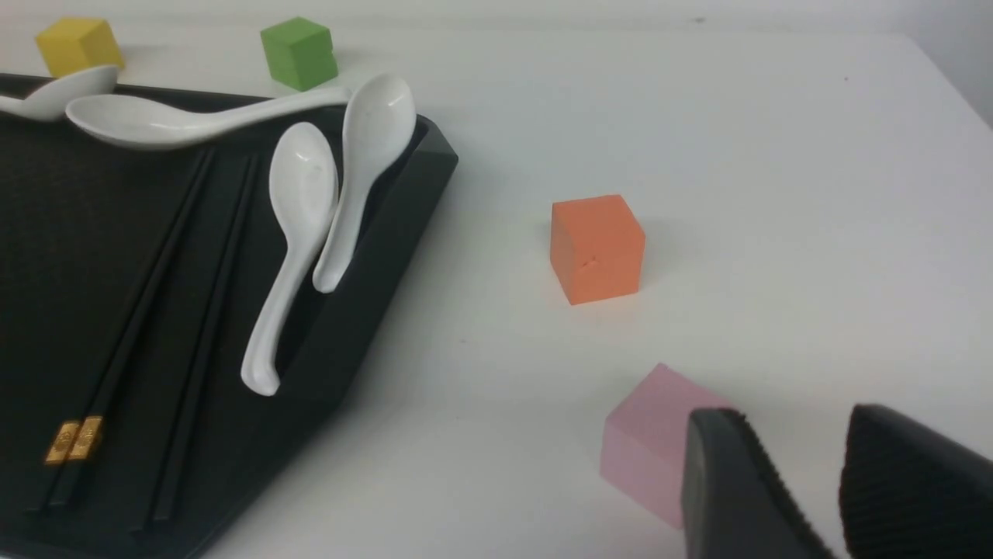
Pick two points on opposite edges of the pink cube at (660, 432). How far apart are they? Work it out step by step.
Actual span: about 4.9 cm
Edges: (633, 498), (683, 376)
Apparent span = sqrt((683 - 633)^2 + (498 - 376)^2) = 132 px
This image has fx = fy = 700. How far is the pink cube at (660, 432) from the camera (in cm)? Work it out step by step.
Depth = focal length * actual span / apparent span = 700 * 4.9 / 132 = 26.0 cm
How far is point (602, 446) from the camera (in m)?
0.284
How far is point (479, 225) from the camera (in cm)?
40.0
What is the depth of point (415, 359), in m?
0.327
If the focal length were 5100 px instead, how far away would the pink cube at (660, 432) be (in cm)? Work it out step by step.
Depth = focal length * actual span / apparent span = 5100 * 4.9 / 132 = 189.3 cm
